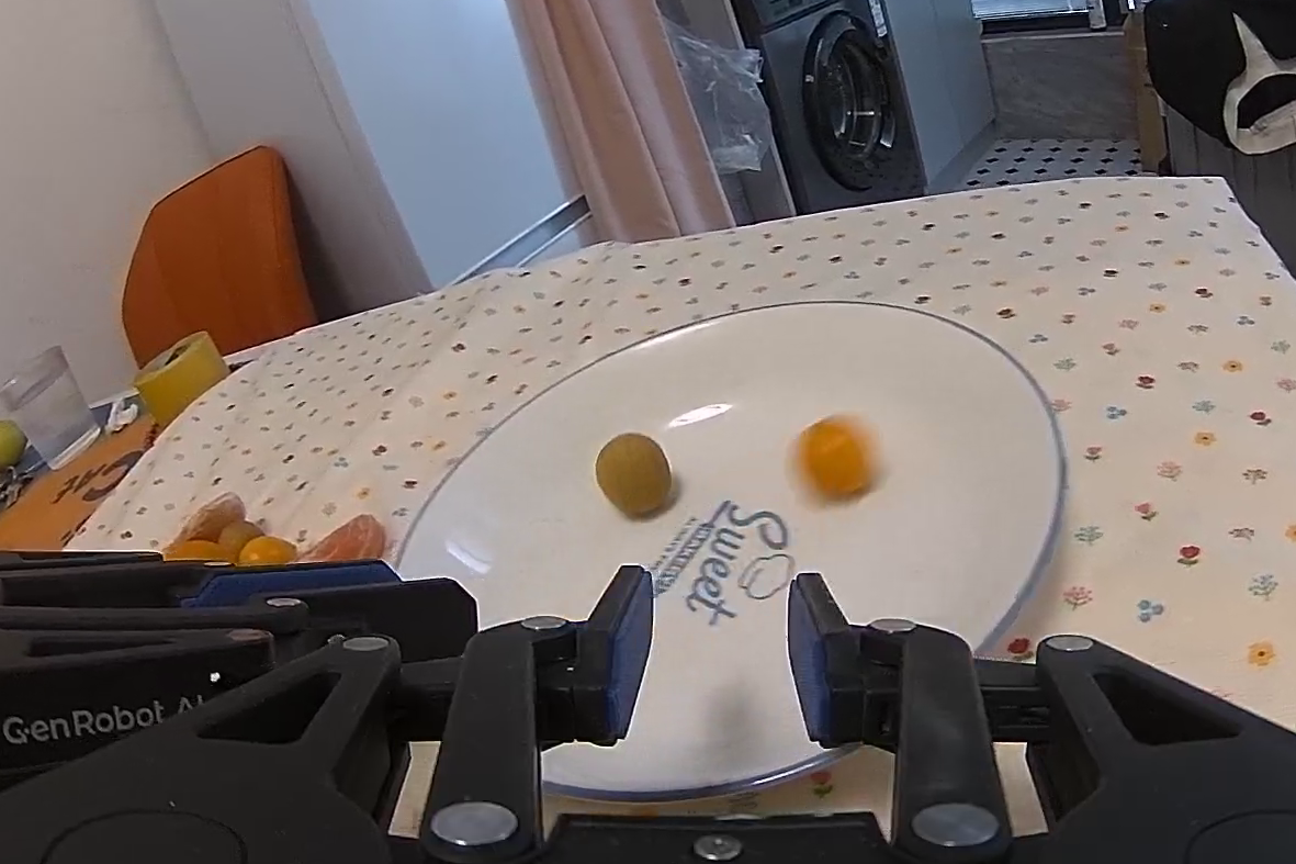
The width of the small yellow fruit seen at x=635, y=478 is one inch.
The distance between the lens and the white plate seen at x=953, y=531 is nine inches.
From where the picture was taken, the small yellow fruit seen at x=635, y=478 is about eleven inches away.
